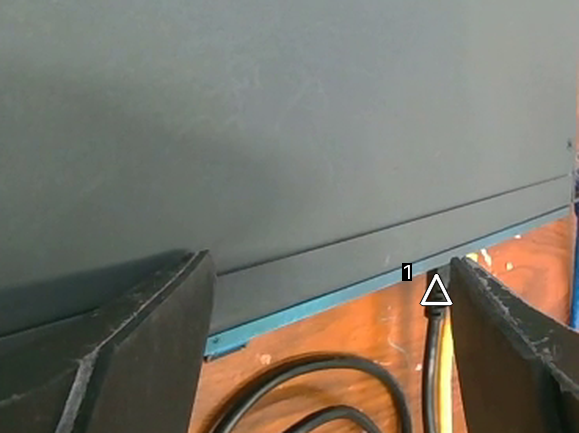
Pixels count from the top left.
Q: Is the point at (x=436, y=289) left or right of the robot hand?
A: Right.
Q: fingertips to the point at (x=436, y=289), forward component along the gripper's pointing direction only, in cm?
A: 4.9cm.
